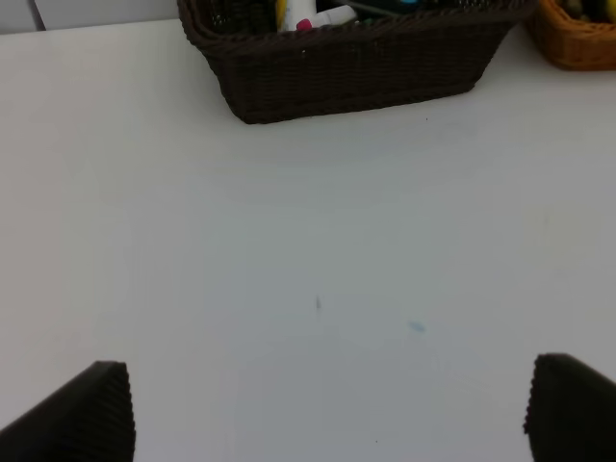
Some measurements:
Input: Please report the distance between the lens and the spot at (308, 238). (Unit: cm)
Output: About 46.5 centimetres from the camera.
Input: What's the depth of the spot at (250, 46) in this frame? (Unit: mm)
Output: Looks like 451 millimetres.
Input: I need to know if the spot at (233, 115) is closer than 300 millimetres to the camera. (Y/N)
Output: N
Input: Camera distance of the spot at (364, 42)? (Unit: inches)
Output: That's 18.9 inches.
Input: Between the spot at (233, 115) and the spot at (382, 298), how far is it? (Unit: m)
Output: roughly 0.233 metres
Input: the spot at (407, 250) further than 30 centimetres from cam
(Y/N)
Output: Y
